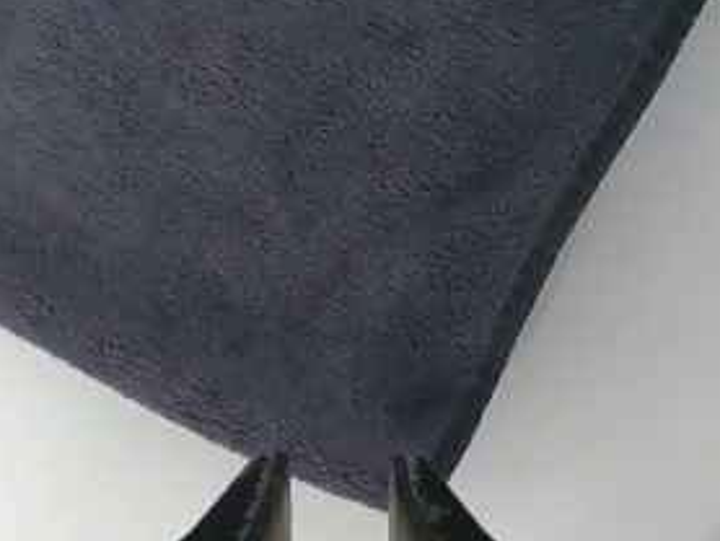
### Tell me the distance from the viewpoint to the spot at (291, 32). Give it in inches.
8.3 inches

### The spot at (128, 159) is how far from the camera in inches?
8.7 inches

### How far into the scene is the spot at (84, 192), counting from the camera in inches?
8.8 inches

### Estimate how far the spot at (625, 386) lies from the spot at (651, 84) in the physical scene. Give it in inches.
2.6 inches

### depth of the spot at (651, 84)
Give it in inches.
8.2 inches

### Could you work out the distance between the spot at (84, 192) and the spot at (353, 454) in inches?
3.2 inches

